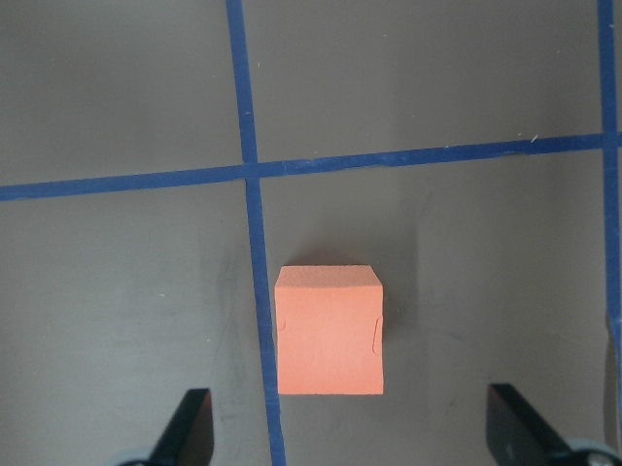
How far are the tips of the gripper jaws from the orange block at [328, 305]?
About 3.5 inches

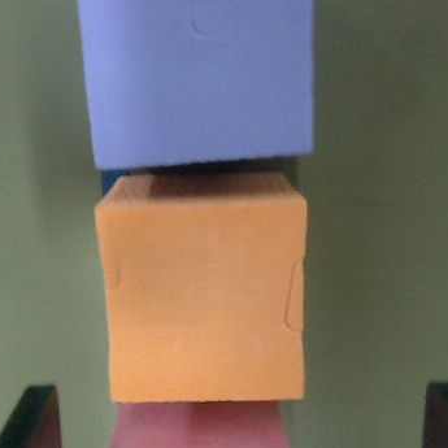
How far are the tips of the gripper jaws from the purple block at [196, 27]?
About 3.7 inches

